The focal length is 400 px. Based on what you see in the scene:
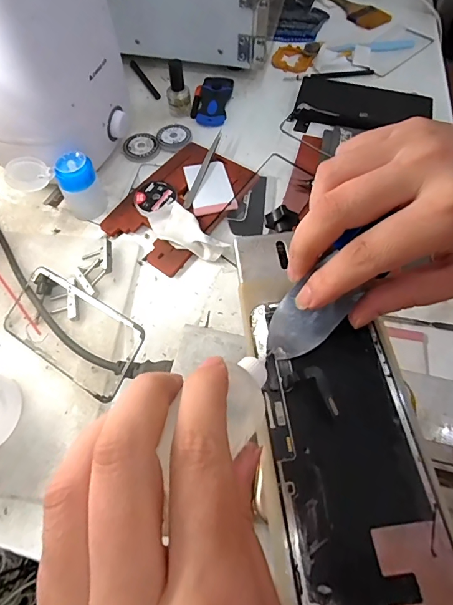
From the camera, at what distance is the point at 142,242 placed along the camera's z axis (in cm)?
43.9

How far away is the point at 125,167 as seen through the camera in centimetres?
48.5

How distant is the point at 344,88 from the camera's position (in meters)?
0.517

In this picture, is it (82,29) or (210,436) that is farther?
(82,29)

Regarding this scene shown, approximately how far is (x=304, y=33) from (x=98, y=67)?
1.328 feet

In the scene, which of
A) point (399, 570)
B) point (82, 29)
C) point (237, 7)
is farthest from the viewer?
point (237, 7)

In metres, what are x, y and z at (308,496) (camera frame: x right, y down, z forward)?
(0.036, 0.084, 0.204)

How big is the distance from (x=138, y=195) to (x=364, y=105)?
1.072 ft

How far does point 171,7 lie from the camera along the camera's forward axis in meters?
0.474

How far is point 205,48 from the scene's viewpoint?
1.703 ft

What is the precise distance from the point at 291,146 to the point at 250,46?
166mm

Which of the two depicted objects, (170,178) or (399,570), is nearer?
(399,570)

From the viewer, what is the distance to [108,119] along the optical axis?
429 mm

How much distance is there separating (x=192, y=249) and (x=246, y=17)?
0.328 metres

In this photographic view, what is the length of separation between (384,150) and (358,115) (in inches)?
13.70

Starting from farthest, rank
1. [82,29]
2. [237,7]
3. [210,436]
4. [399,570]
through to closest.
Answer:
[237,7], [82,29], [399,570], [210,436]

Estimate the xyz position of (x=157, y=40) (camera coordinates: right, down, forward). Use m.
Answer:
(-0.104, -0.392, 0.524)

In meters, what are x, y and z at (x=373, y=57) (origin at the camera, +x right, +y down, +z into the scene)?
(0.232, -0.385, 0.565)

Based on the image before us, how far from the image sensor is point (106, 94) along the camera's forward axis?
0.414 meters

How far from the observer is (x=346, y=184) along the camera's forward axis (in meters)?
0.185

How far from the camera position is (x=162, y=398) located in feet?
0.518

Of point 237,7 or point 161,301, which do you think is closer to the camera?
point 161,301

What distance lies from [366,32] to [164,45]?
0.363m
